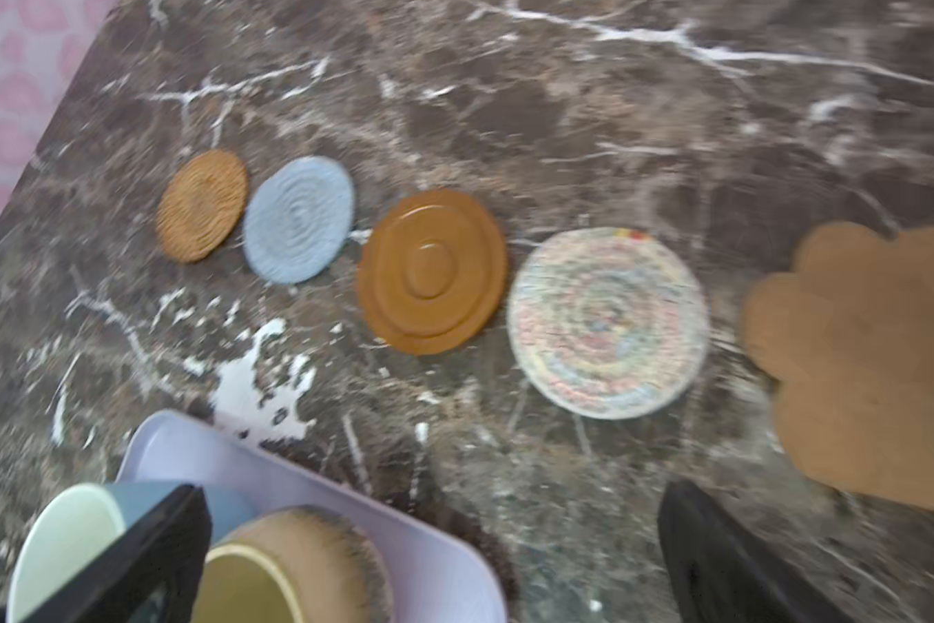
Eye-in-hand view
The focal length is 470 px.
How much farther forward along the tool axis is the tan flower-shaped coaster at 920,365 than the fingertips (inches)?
around 4.0 in
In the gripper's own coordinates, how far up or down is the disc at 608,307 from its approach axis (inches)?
2.5 in down
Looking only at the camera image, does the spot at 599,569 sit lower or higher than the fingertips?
lower
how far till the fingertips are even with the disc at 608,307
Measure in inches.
around 6.3 in
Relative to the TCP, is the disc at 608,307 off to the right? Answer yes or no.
yes
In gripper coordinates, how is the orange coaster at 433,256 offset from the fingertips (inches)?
0.2 in to the right, then 2.5 in down, then 8.7 in forward
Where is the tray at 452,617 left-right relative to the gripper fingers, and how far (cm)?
1.3 cm to the right
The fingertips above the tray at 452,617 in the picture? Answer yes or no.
yes
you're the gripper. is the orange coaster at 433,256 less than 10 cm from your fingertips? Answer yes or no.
no
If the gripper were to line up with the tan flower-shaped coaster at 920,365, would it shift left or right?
right
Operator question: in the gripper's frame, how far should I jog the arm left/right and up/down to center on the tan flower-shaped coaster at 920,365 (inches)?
8.8 in to the right, then 2.1 in down
